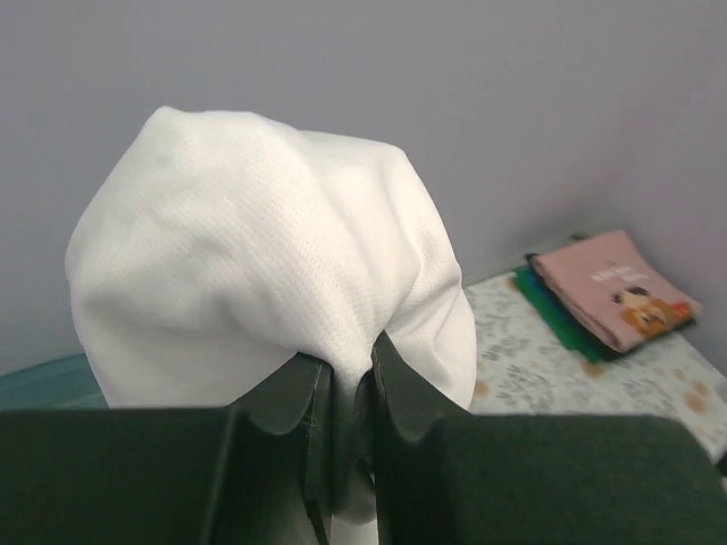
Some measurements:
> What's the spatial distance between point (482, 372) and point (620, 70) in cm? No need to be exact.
50 cm
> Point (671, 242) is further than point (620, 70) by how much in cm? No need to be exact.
23 cm
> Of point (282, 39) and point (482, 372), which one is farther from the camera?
point (482, 372)
